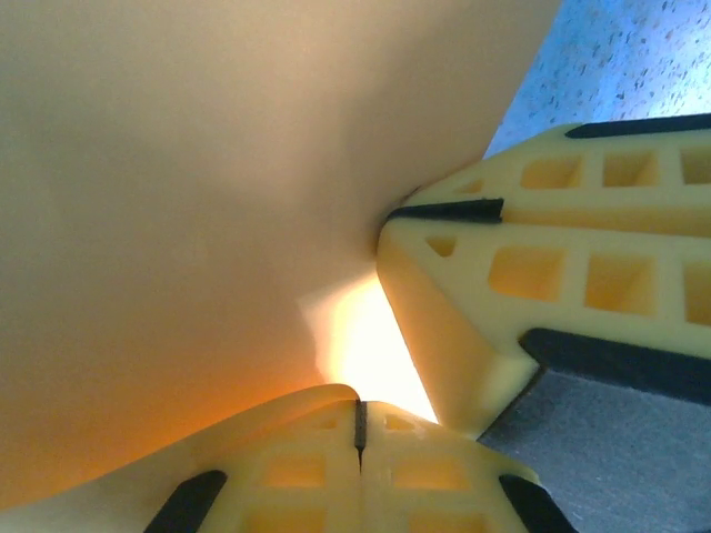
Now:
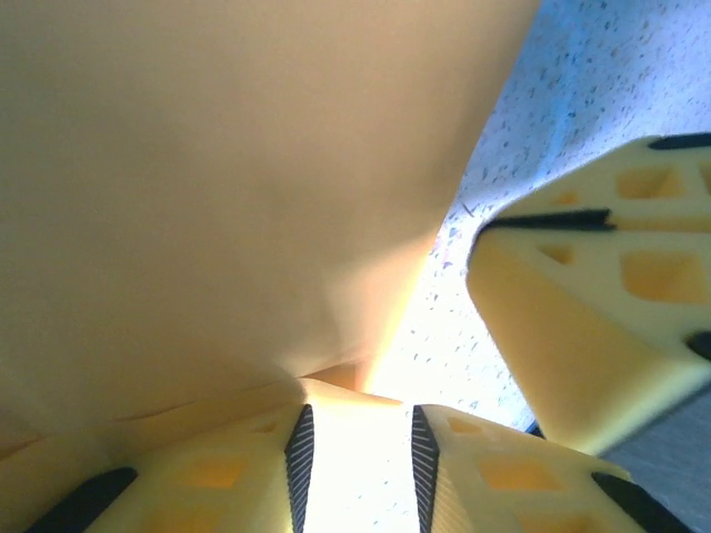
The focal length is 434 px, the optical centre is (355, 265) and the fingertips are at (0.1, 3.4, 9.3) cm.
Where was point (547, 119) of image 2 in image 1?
[595, 98]
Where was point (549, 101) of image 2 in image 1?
[599, 80]
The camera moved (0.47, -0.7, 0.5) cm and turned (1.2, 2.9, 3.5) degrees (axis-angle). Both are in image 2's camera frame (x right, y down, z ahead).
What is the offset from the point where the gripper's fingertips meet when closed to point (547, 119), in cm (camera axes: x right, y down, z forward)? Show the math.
Match in image 1: (595, 98)
Lens distortion: small
With the camera's turn undone = (595, 98) rotated by (-1.2, -2.9, -3.5) degrees = (555, 99)
Parallax in y = 99 - 119 = -20 px
Pixels from centre = 99 - 265 = -166 px
Depth = (focal length * move down - pixels from centre * move ahead) / parallax = (434 * (-0.7) - (-166) * 0.5) / (-20) = (-303.8 - (-83)) / (-20) = -220.8 / (-20) = 11.0 cm
Right of the camera = (x - centre x) * depth / focal length = (547 - 355) * 11.0 / 434 = 4.9 cm
Down from the camera = (y - centre y) * depth / focal length = (119 - 265) * 11.0 / 434 = -3.7 cm
From the fingertips = (right, down, depth) - fingertips = (4.9, -3.7, 11.0) - (0.1, 3.4, 9.3) = (4.8, -7.1, 1.7) cm
Between the fingers? no
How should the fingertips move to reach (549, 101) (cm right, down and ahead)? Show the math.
Match in image 1: (599, 80)
Lens distortion: small
With the camera's turn undone = (599, 80) rotated by (-1.2, -2.9, -3.5) degrees = (558, 82)
Parallax in y = 82 - 101 = -19 px
Pixels from centre = 82 - 265 = -183 px
Depth = (focal length * move down - pixels from centre * move ahead) / parallax = (434 * (-0.7) - (-183) * 0.5) / (-19) = (-303.8 - (-91.5)) / (-19) = -212.3 / (-19) = 11.2 cm
Right of the camera = (x - centre x) * depth / focal length = (549 - 355) * 11.2 / 434 = 5.0 cm
Down from the camera = (y - centre y) * depth / focal length = (101 - 265) * 11.2 / 434 = -4.2 cm
From the fingertips = (right, down, depth) - fingertips = (5.0, -4.2, 11.2) - (0.1, 3.4, 9.3) = (4.9, -7.6, 1.9) cm
Between the fingers? no
